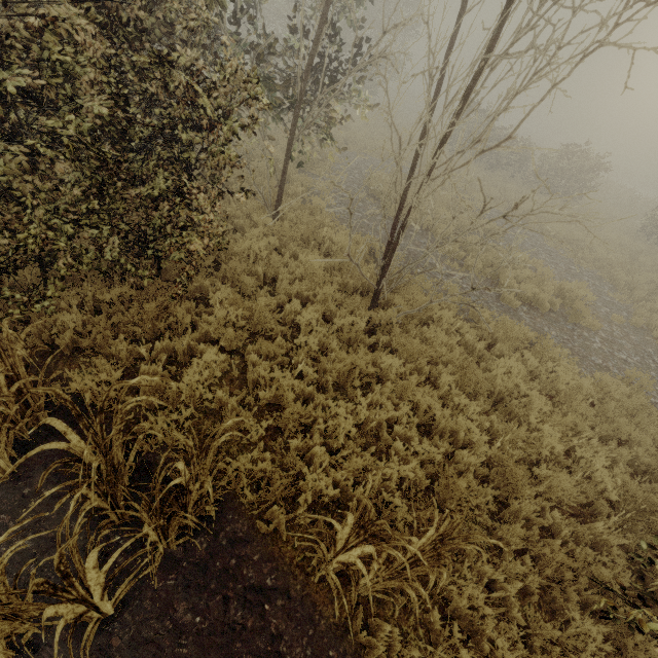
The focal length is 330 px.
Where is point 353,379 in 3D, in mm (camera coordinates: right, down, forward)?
(394, 831, 5371)

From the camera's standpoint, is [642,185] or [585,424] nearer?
[585,424]

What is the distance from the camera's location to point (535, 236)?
15156 mm

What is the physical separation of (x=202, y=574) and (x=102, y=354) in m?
3.17

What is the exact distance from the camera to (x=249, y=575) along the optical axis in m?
3.33

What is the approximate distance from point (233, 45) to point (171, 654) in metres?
9.17

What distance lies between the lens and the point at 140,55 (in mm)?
3211

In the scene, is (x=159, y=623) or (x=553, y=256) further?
(x=553, y=256)

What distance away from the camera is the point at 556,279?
39.0 feet

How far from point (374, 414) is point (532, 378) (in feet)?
13.8

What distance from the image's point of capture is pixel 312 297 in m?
6.62

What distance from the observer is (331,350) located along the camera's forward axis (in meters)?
5.80

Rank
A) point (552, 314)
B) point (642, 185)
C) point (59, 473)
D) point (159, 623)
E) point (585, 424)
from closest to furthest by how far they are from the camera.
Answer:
point (159, 623)
point (59, 473)
point (585, 424)
point (552, 314)
point (642, 185)

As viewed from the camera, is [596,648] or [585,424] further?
[585,424]

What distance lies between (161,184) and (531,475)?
6.45m

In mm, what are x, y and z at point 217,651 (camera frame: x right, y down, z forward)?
(-981, 2834, 2893)

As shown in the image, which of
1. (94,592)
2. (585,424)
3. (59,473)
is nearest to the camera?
(94,592)

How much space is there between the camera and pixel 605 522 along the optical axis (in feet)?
15.5

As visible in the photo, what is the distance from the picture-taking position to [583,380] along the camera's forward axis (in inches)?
268

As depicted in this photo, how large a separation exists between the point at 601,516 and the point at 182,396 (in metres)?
6.18

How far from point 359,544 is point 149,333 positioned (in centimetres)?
402

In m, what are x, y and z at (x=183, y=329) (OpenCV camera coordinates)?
(-2.25, 0.01, 5.09)
